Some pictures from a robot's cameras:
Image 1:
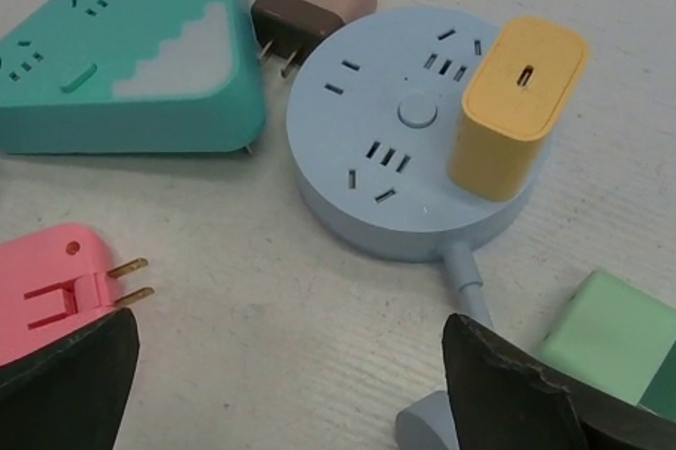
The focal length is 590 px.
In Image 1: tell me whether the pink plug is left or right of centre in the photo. Left
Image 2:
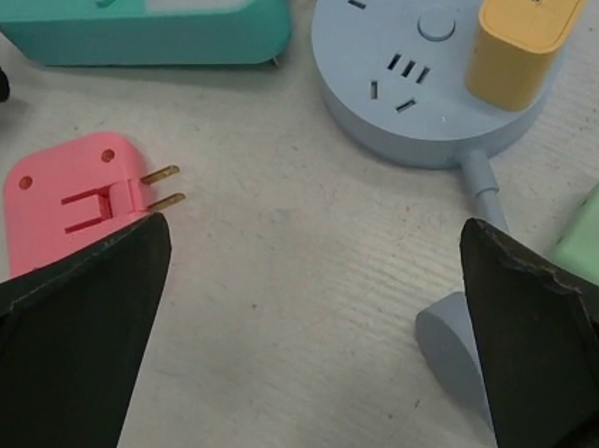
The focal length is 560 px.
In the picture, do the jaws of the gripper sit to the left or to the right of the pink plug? Right
